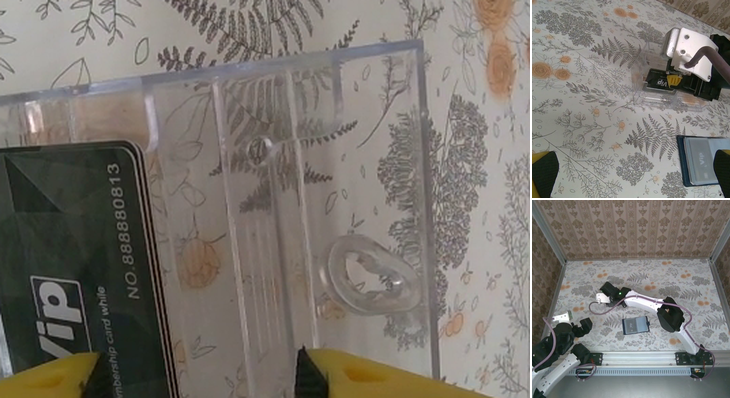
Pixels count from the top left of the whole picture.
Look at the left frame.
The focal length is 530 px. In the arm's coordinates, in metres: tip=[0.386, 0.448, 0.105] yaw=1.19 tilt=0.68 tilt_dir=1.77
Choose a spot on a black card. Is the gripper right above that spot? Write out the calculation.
Black card: at (81, 254)
Going straight down, the gripper lands at: (164, 348)
Gap right in the image ≈ -0.012 m
Gap up in the image ≈ 0.018 m
Image right, in the arm's axes = (cos(yaw), sin(yaw)) = (cos(1.19), sin(1.19)) = (0.372, 0.928)
Image up, in the arm's axes = (-sin(yaw), cos(yaw)) = (-0.928, 0.372)
Move = gap right × image right + gap up × image up = -0.012 × (0.372, 0.928) + 0.018 × (-0.928, 0.372) = (-0.021, -0.004) m
Goal = tip + move = (0.386, 0.448) + (-0.021, -0.004) = (0.365, 0.444) m
Distance to move = √((-0.021)² + (-0.004)²) = 0.021 m
Lined up (within 0.02 m)? 0.021 ≥ 0.02, so no
